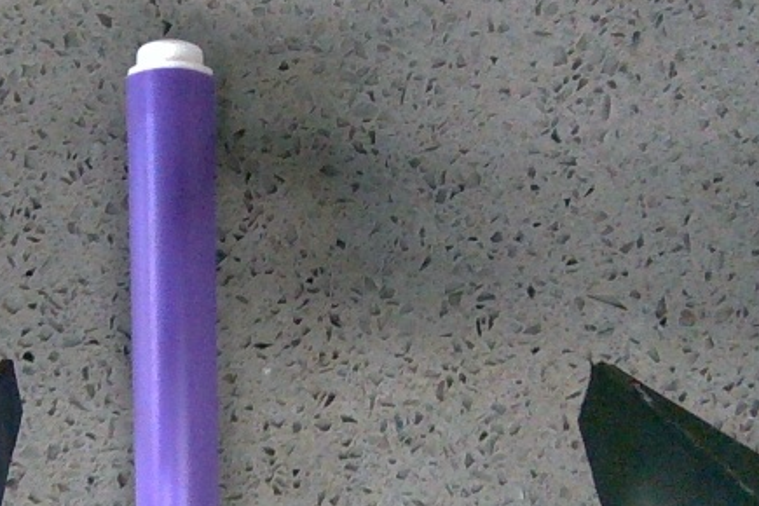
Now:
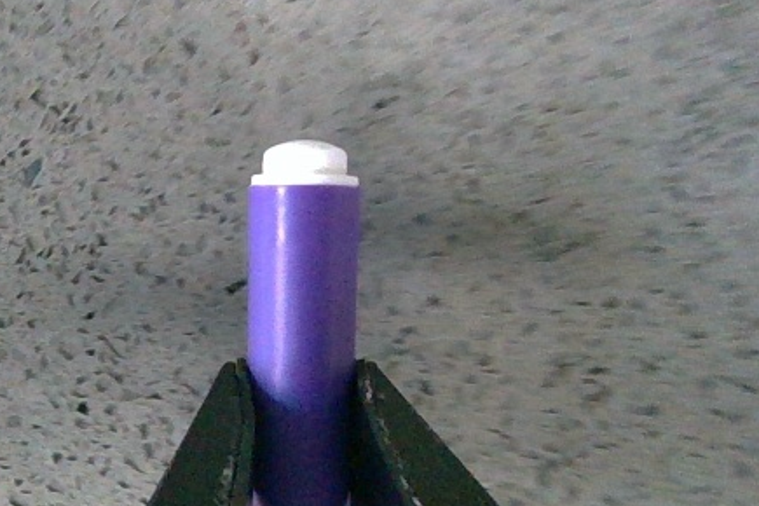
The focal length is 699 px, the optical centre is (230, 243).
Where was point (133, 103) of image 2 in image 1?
[56, 75]
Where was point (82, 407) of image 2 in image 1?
[28, 355]
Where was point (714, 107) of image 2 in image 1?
[583, 56]
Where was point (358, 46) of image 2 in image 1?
[262, 12]
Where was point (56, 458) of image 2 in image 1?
hidden
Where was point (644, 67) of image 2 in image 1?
[521, 21]
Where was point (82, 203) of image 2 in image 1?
[15, 170]
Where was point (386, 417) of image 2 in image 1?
on the gripper
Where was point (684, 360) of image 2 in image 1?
[561, 283]
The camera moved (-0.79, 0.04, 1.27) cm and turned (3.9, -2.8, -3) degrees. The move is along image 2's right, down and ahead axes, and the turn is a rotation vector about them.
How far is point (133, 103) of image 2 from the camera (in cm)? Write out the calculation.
In image 1: (56, 75)
Lens distortion: small
Without the rotation = (56, 75) rotated by (-3.9, 2.8, 3) degrees = (102, 118)
Parallax in x = 102 − 133 = -31 px
Pixels from centre = 102 − 230 = -128 px
Depth = (focal length × move right − pixels from centre × move ahead) ÷ parallax = (699 × (-0.79) − (-128) × 1.27) ÷ (-31) = (-552.21 − (-162.56)) ÷ (-31) = -389.65 ÷ (-31) = 12.6 cm
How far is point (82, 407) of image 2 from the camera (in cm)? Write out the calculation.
In image 1: (28, 355)
Lens distortion: small
Without the rotation = (28, 355) rotated by (-3.9, 2.8, 3) degrees = (55, 393)
Parallax in x = 55 − 82 = -27 px
Pixels from centre = 55 − 230 = -175 px
Depth = (focal length × move right − pixels from centre × move ahead) ÷ parallax = (699 × (-0.79) − (-175) × 1.27) ÷ (-27) = (-552.21 − (-222.25)) ÷ (-27) = -329.96 ÷ (-27) = 12.2 cm
